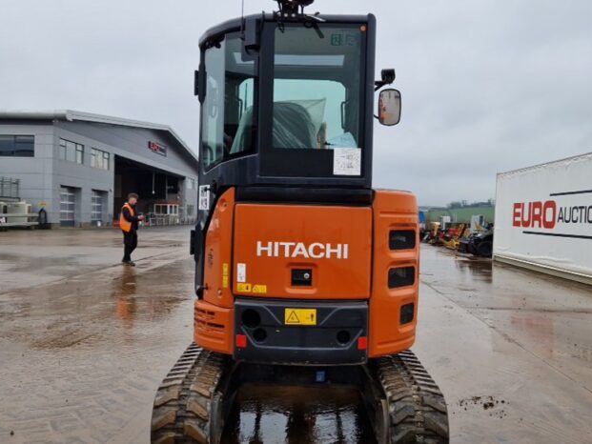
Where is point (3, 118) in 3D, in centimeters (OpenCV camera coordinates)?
(-1898, -671, 3300)

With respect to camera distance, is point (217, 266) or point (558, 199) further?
point (558, 199)

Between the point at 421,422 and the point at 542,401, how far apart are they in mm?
2098

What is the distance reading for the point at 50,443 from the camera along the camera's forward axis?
137 inches

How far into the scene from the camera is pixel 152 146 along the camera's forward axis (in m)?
50.3

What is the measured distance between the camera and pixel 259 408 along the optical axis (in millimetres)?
4248

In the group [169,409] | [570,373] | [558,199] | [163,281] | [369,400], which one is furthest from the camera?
[558,199]

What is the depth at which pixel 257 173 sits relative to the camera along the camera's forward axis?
3100mm

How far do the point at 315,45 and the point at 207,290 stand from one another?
5.70 feet

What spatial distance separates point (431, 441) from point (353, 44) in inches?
96.7

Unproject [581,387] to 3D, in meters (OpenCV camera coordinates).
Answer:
(2.76, 1.59, 4.81)

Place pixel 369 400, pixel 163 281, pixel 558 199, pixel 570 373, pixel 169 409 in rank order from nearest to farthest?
pixel 169 409 < pixel 369 400 < pixel 570 373 < pixel 163 281 < pixel 558 199

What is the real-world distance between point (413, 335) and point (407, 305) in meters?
0.24

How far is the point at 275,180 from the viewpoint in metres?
3.09

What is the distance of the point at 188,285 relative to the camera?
10.7 metres

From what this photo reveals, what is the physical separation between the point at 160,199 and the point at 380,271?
6124 centimetres

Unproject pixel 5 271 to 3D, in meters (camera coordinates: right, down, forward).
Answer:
(-6.88, 1.16, 12.04)

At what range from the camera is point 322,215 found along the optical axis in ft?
10.0

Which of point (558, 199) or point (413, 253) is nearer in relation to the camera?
point (413, 253)

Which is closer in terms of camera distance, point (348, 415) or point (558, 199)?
point (348, 415)

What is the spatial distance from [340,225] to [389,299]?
1.94ft

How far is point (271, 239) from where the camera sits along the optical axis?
306cm

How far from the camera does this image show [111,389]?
4512 mm
